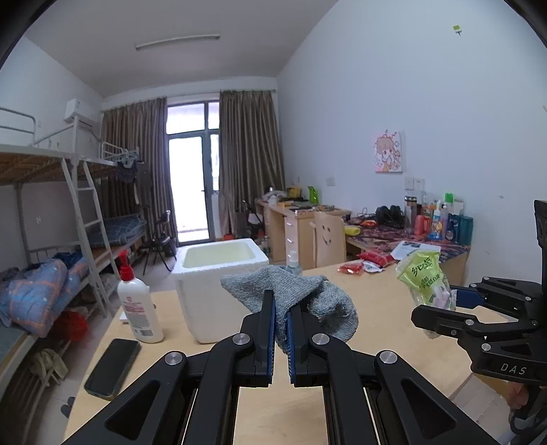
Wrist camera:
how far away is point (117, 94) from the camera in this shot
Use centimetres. 284.5
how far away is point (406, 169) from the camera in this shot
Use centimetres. 127.0
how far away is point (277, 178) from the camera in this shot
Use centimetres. 386.4
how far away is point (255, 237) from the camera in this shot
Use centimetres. 332.3
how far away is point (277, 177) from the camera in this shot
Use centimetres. 386.3
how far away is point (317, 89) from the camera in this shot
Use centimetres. 227.7
